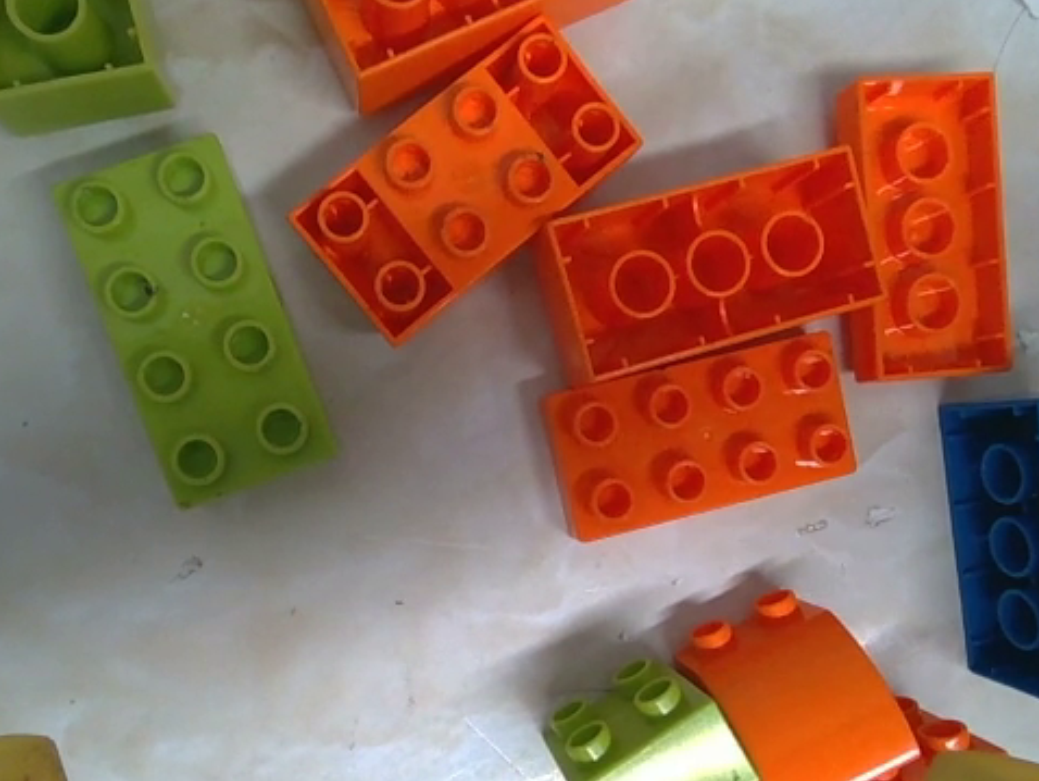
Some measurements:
Sliding the long lime brick @ (198, 316) toward the small lime brick @ (651, 760)? Push it right or left, as the camera sees it?
Right
Sweeping your gaze from the left side of the picture, which of the curved orange brick @ (803, 697) or the long lime brick @ (198, 316) would you notice earlier?
The long lime brick
